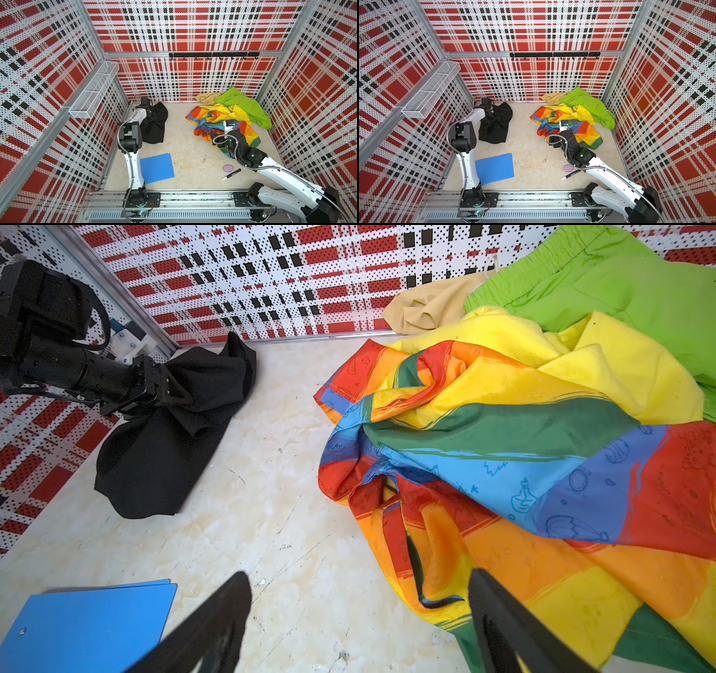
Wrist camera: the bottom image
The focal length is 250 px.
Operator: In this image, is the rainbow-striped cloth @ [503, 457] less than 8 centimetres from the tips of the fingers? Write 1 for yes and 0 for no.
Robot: 0
